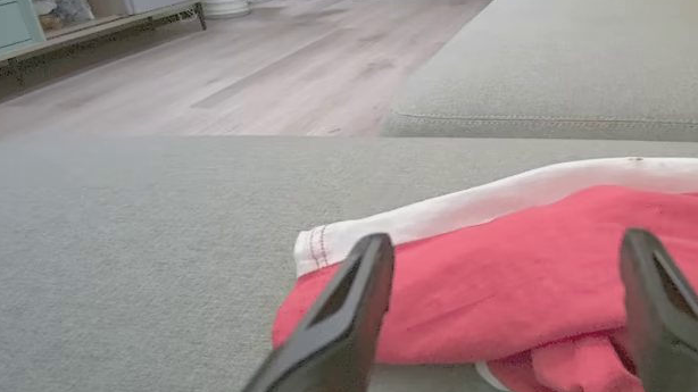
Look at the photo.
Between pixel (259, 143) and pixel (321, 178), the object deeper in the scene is pixel (259, 143).
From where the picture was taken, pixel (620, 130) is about 57 cm away.
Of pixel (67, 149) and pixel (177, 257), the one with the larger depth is pixel (67, 149).
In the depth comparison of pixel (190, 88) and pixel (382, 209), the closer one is pixel (382, 209).
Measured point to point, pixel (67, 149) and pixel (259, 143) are 18 cm apart.
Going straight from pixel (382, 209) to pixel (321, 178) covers 8 cm.
